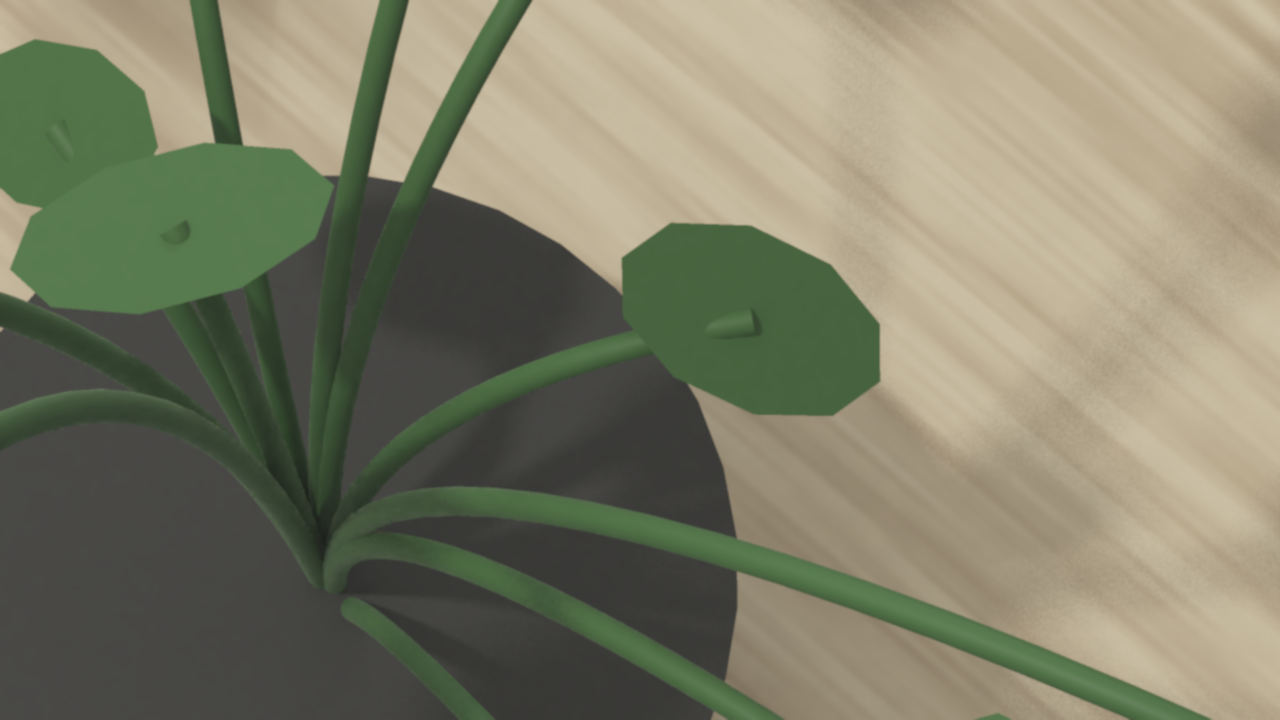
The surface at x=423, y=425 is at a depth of 633 millimeters.
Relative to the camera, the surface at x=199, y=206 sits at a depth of 563 millimeters.
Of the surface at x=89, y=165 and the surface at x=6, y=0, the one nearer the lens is the surface at x=89, y=165.
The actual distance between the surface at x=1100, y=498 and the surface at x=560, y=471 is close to 163 millimeters.
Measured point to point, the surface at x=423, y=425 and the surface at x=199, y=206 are 79 millimeters apart.
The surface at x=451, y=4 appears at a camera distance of 881 millimeters.
